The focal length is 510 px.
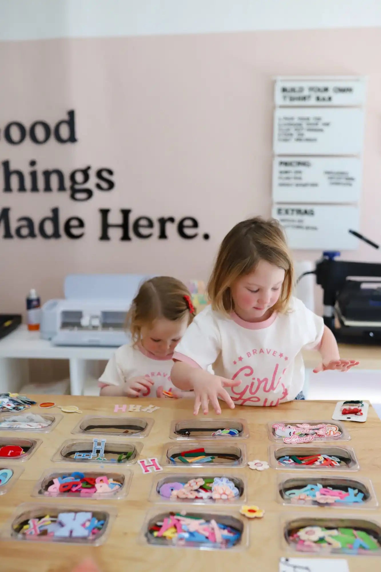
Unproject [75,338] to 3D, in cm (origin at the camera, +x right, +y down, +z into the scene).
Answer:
(-52, 23, 228)

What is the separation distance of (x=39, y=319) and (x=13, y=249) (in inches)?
17.3

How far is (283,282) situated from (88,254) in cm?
171

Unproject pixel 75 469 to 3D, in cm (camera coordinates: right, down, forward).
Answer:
(-19, 31, 85)

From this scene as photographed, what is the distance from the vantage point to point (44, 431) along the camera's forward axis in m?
0.99

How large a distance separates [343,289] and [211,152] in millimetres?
969

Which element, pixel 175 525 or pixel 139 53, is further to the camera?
pixel 139 53

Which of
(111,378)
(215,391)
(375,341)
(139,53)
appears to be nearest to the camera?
(215,391)

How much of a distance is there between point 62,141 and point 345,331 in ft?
5.47

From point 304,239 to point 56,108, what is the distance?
1426 millimetres

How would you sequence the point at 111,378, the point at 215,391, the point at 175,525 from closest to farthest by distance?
the point at 175,525
the point at 215,391
the point at 111,378

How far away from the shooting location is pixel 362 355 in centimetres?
203

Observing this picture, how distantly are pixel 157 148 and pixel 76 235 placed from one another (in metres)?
0.62

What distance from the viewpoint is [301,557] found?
0.63m

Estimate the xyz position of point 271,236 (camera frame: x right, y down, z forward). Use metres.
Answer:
(0.18, -0.11, 1.13)

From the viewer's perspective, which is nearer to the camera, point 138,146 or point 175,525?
point 175,525

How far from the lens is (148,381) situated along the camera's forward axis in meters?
1.33

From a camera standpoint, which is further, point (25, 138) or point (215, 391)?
point (25, 138)

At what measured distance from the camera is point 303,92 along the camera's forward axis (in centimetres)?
245

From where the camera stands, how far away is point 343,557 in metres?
0.64

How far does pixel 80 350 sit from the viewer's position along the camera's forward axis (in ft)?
7.43

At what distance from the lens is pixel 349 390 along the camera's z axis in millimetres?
2670

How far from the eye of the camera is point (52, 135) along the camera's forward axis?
2.61 meters
